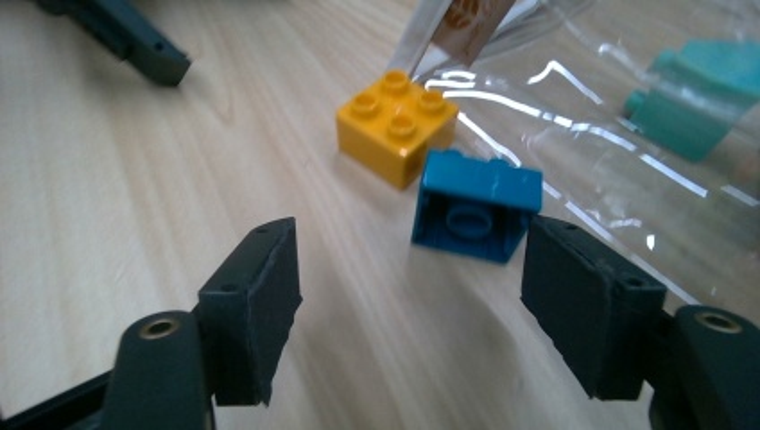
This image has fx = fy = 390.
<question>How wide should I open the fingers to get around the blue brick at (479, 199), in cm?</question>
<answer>Approx. 3.0 centimeters.</answer>
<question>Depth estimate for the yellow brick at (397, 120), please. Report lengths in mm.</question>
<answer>Approx. 129 millimeters.</answer>
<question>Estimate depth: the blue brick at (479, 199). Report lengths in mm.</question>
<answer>Approx. 101 millimeters.</answer>
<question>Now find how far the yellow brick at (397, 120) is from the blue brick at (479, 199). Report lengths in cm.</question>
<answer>Approx. 4.4 centimeters.</answer>
